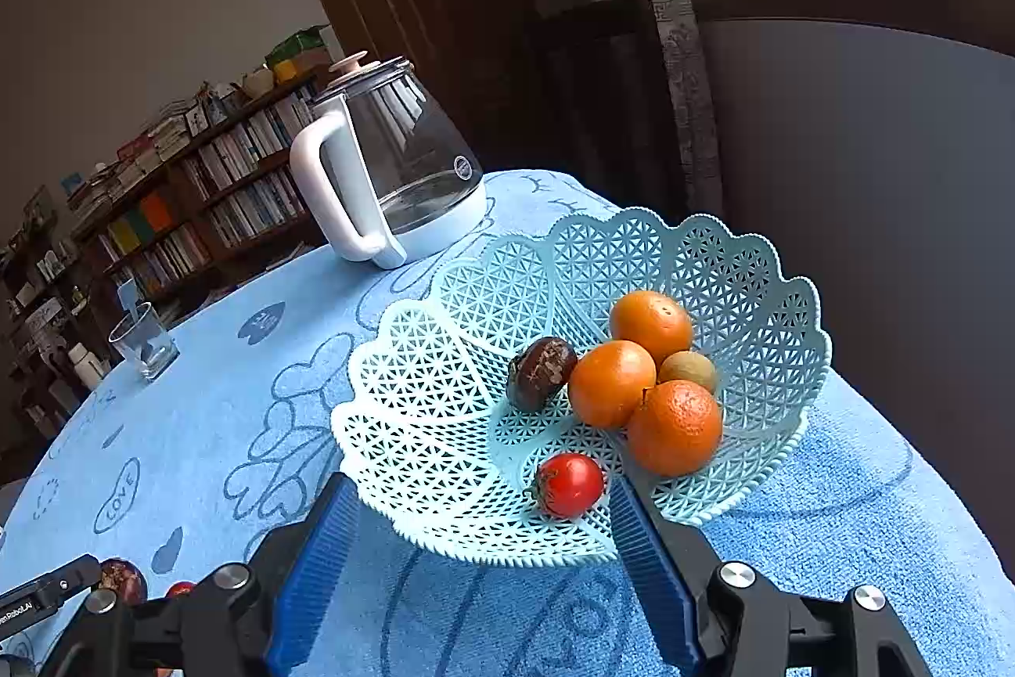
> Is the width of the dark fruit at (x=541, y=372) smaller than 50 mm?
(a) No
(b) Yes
b
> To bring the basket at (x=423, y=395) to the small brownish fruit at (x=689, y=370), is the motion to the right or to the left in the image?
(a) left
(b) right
b
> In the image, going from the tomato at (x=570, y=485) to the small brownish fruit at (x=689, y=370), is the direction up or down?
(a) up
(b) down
a
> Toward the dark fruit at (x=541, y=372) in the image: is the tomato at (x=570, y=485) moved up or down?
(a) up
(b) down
a
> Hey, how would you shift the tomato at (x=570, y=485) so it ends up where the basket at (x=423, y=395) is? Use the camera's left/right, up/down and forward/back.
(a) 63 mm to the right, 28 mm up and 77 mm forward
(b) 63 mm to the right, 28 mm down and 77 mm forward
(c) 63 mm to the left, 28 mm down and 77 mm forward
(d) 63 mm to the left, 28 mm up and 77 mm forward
d
